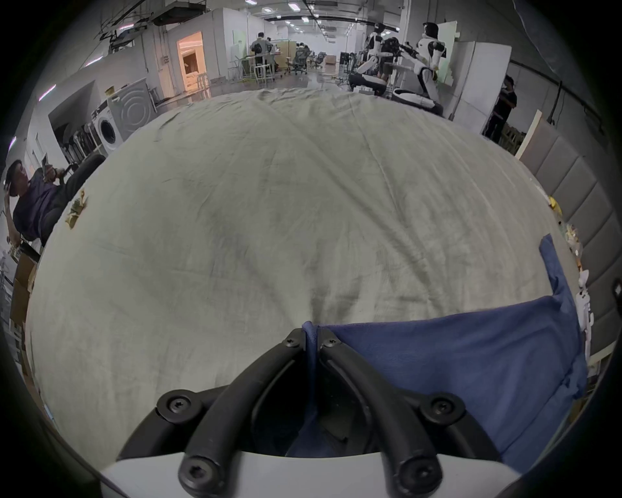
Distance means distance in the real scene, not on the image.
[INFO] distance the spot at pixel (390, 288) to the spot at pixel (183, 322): 16.6 cm
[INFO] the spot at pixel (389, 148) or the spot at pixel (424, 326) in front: the spot at pixel (424, 326)
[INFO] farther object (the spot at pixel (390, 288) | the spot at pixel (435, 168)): the spot at pixel (435, 168)
